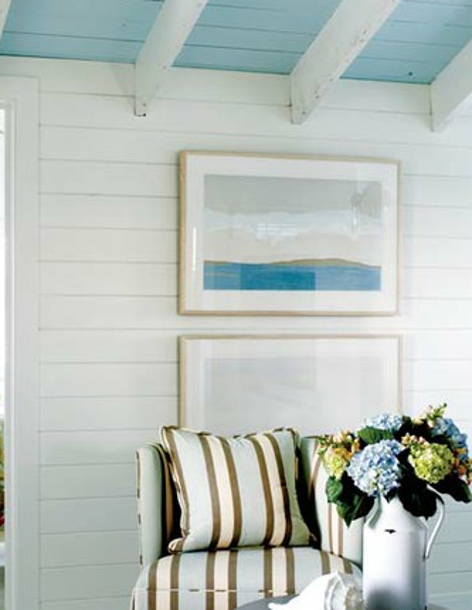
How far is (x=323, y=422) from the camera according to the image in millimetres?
4972

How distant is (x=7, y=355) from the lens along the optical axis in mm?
4595

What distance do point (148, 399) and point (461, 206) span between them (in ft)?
5.58

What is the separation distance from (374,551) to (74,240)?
2.07 metres

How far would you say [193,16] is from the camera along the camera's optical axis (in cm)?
414

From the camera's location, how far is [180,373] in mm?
4756

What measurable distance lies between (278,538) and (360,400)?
1268mm

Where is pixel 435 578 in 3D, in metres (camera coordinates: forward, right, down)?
(5.17, 0.90, 1.23)

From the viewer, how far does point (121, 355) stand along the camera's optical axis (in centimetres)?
471

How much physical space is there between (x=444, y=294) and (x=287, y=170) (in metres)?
0.93

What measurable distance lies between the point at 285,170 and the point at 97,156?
2.68 feet

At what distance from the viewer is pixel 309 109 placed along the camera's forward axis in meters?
4.89

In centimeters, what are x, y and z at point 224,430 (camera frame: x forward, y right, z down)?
(480, -5, 53)

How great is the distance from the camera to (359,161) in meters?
5.07

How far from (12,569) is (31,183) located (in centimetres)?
156

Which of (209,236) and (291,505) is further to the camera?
(209,236)

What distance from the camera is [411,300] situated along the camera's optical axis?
517cm

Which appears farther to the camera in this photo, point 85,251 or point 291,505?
point 85,251

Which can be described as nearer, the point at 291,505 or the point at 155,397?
the point at 291,505

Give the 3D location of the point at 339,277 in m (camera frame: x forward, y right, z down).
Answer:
(5.01, 0.45, -0.12)

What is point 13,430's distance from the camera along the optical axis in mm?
4581
